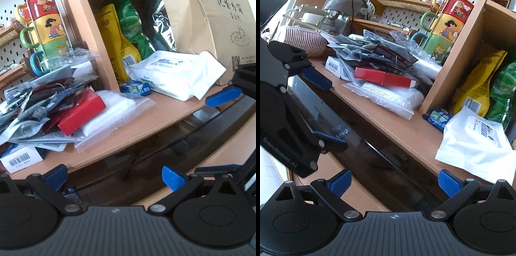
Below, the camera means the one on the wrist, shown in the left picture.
> Along the optical axis, what's the offset from the red box at 82,116 to the wooden counter at 139,126?
1) 52 millimetres
2) 25 millimetres
2)
> Along the optical axis, what's the offset from the spot at pixel 228,179 to the small blue packet at 135,88?
1) 292 millimetres
2) 191 millimetres
2)
> Along the optical axis, what's the offset from the white barcoded box at 21,159 to the white wrapped pack at 177,77?
1) 70 millimetres
2) 46 millimetres
3) 30 millimetres
2)
> Along the optical axis, what's the offset from the spot at pixel 39,96 to the spot at pixel 178,70?
1) 81 millimetres
2) 18 millimetres
3) 38 millimetres
4) 171 millimetres
3)
> Guess how far the spot at pixel 95,142 is from the lens.
1) 178 millimetres
2) 356 millimetres
3) 251 millimetres
1)
> does the spot at pixel 32,163 sit further than 90 millimetres away from the lens
1) No
2) Yes
2)
> Tell me the distance between the white barcoded box at 21,159 and the wooden counter at 139,126.
1) 171 millimetres
2) 373 millimetres
1)
> I need the actual distance from the red box at 82,116 to the spot at pixel 95,142, not the on-screen one.
1) 163 millimetres
2) 36 millimetres
3) 346 millimetres
4) 77 millimetres
2)
